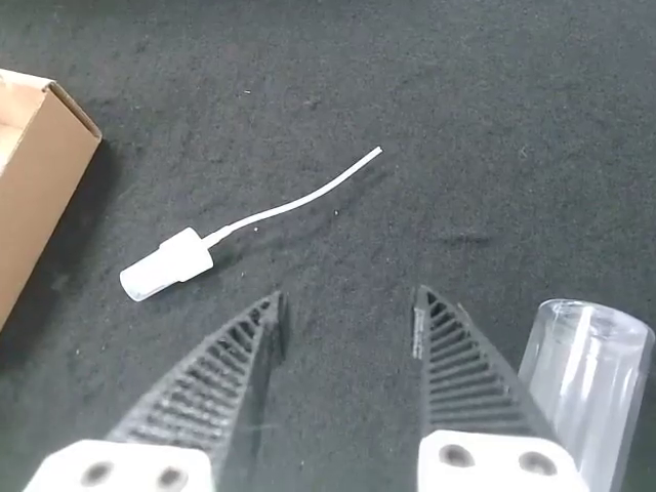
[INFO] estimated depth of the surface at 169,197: 11.0in
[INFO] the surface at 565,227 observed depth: 9.6in
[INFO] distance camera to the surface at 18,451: 9.3in
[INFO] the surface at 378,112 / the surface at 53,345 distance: 9.0in
